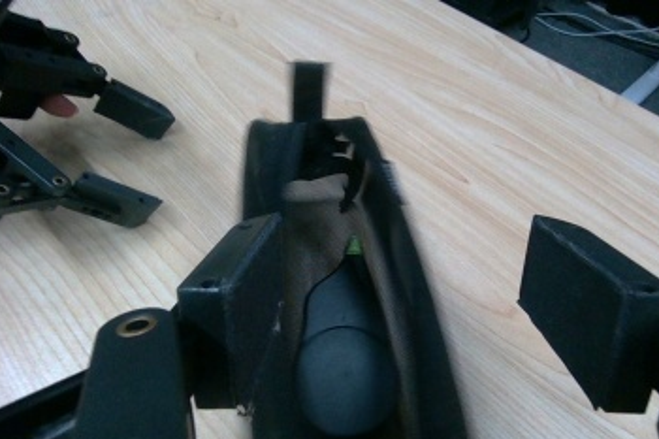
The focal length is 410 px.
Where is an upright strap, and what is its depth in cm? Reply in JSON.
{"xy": [309, 89], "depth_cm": 19.2}
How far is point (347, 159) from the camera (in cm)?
20.6
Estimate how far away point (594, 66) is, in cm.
161.1
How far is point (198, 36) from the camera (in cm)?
34.6
